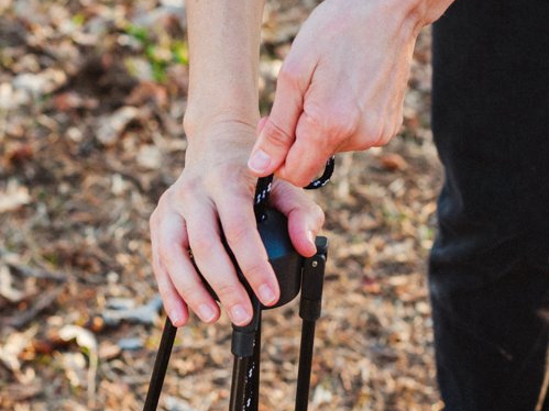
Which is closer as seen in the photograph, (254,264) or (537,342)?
(254,264)

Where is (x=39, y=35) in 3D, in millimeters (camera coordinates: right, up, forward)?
(-872, 627, 4585)

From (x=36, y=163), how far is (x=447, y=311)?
2103mm

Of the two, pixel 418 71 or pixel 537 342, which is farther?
pixel 418 71

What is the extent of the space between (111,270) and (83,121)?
0.75 metres

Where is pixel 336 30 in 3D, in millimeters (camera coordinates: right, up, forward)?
(77, 216, 1499)

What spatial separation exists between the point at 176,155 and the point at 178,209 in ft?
8.47

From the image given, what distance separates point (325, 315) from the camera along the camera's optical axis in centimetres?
361

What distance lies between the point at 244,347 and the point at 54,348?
2.02m

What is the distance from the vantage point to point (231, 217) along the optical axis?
156 cm

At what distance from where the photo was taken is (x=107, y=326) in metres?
3.57

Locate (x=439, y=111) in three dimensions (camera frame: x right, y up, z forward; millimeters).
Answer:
(312, 177, 2267)

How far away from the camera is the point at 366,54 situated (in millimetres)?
1507

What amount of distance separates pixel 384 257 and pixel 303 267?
2230mm

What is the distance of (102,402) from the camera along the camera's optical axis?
3.30 meters

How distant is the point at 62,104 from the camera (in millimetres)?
4311

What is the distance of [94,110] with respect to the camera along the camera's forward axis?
4346mm

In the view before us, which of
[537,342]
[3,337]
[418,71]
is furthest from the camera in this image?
[418,71]

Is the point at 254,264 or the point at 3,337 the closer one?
the point at 254,264

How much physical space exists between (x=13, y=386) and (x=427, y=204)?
4.91ft

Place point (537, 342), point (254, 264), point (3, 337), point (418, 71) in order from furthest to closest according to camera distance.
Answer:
point (418, 71) → point (3, 337) → point (537, 342) → point (254, 264)

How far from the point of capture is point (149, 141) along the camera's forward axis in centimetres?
425

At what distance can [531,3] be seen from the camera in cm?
209
